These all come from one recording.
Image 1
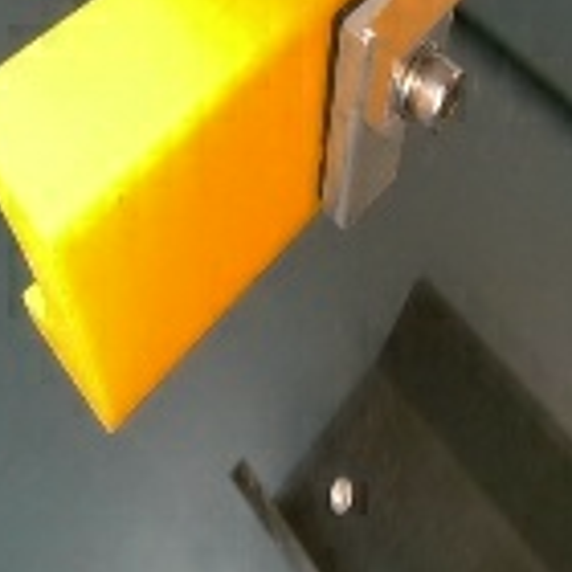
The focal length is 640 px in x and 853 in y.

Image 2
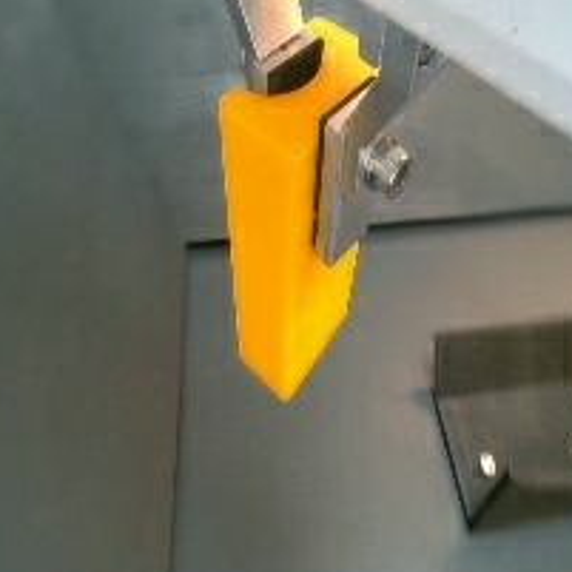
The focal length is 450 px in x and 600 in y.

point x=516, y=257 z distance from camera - 17.3 inches
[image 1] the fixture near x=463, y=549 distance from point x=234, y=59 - 8.7 inches
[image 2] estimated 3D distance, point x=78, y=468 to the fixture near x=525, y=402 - 12.9 inches
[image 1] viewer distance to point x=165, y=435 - 12.5 inches
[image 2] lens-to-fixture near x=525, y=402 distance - 13.9 inches
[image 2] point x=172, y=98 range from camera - 16.6 inches
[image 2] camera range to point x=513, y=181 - 17.9 inches
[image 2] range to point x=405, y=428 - 13.8 inches
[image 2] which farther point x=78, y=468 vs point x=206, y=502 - point x=206, y=502
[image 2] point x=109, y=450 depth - 11.3 inches
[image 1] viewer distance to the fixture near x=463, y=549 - 11.0 inches
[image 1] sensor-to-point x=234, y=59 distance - 4.3 inches
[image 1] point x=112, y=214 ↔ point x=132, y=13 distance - 1.2 inches
